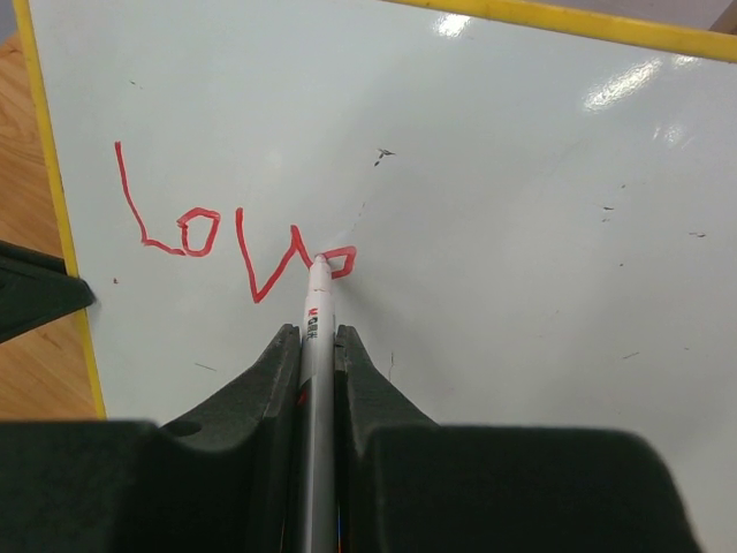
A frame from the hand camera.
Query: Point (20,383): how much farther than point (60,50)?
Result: 17.6 cm
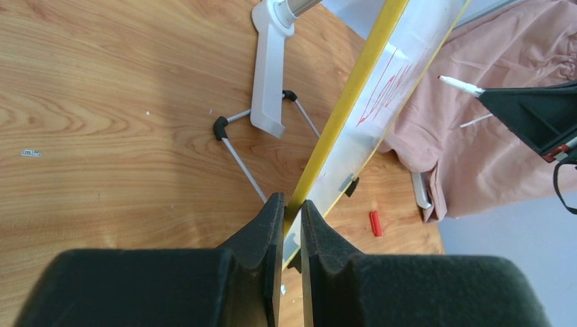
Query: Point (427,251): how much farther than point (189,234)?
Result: 42.9 cm
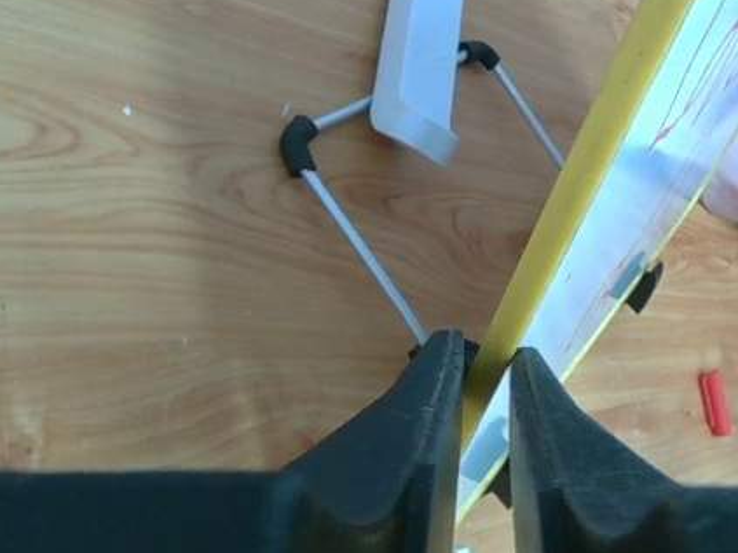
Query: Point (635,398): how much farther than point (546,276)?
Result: 28.0 cm
